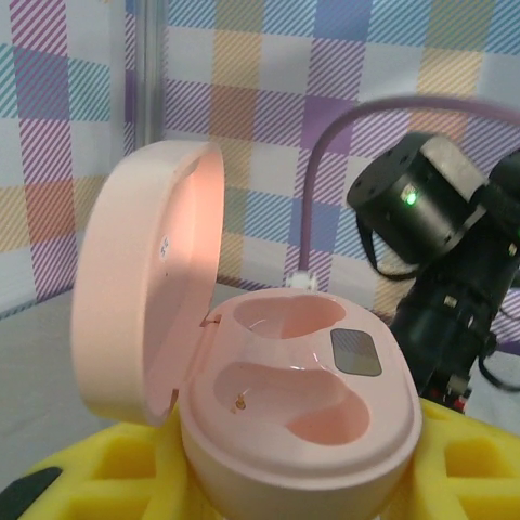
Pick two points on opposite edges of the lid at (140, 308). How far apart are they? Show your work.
Physical size ~ 4.2 cm
Opposite edges: (122, 419), (168, 141)
Size in the image = sqrt((168 - 122)**2 + (419 - 141)**2) = 282 px
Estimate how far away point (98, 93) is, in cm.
68.6
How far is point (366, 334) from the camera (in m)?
0.082
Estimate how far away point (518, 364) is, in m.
0.623
